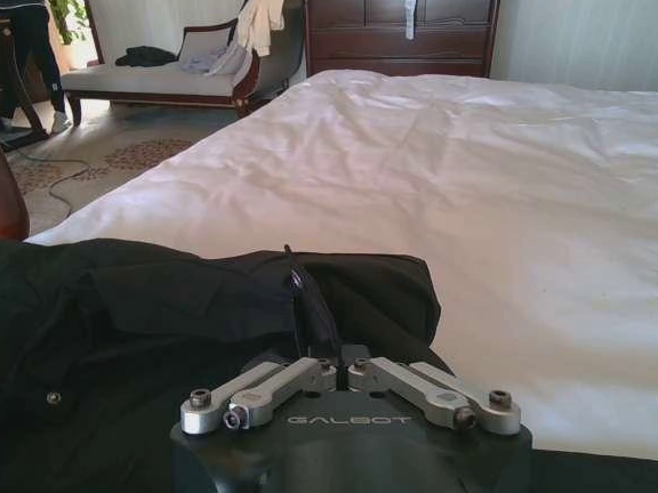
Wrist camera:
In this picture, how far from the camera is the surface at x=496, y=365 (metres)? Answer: 0.383
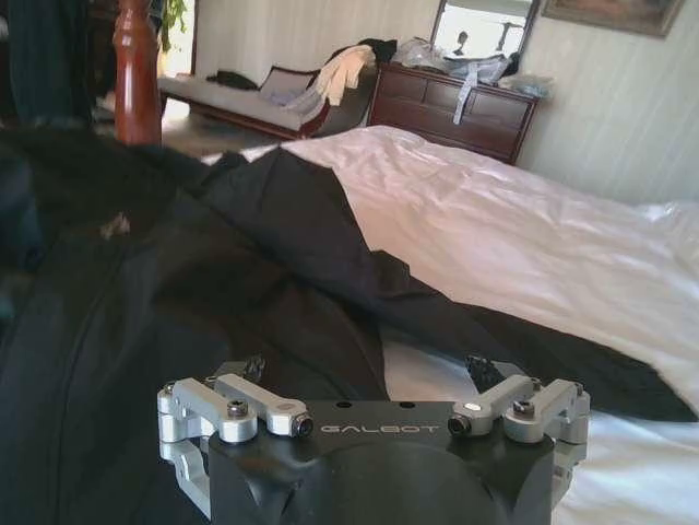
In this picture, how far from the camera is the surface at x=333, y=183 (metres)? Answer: 0.570
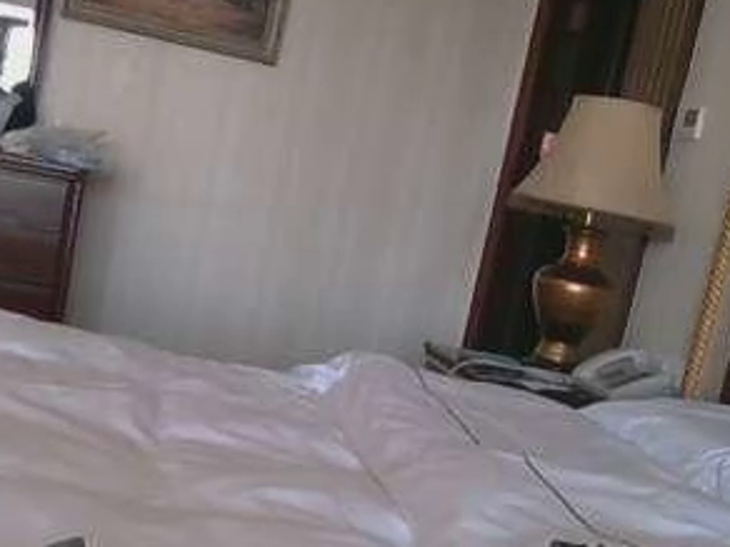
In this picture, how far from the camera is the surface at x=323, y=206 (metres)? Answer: 3.895
